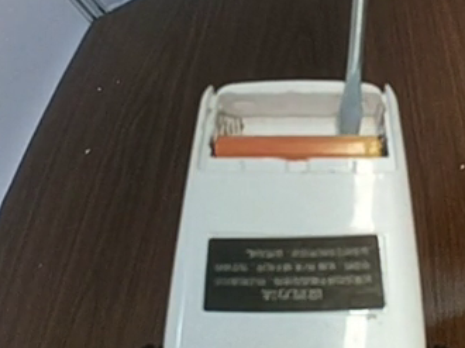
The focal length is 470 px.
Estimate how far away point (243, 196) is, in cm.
10.7
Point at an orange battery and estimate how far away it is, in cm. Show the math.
Pixel: (296, 147)
Endpoints: (213, 147), (385, 147)
Apparent size = 385 - 213 = 172 px
Real size ≈ 4.4 cm
Depth = focal length * real size / apparent size = 470 * 4.4 / 172 = 12.0 cm
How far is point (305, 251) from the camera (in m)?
0.097
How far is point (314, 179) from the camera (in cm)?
10.9
